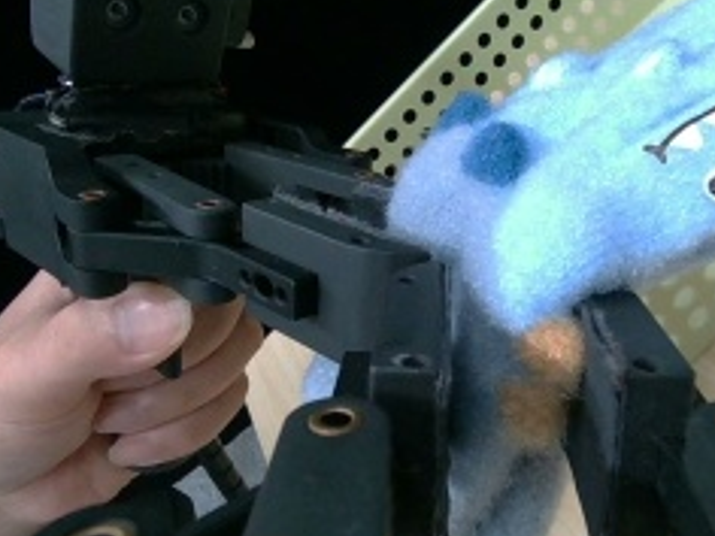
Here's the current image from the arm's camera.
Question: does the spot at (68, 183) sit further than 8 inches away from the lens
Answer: no

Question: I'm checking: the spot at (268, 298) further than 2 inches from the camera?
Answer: yes

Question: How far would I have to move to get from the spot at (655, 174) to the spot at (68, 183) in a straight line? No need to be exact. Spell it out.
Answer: four inches

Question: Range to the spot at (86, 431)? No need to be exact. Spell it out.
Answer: seven inches

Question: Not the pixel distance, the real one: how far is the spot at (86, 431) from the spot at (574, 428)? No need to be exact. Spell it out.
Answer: six inches

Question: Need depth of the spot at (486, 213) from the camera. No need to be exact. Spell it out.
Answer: four inches

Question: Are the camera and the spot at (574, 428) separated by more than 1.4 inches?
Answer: yes

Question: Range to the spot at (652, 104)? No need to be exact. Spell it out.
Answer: three inches

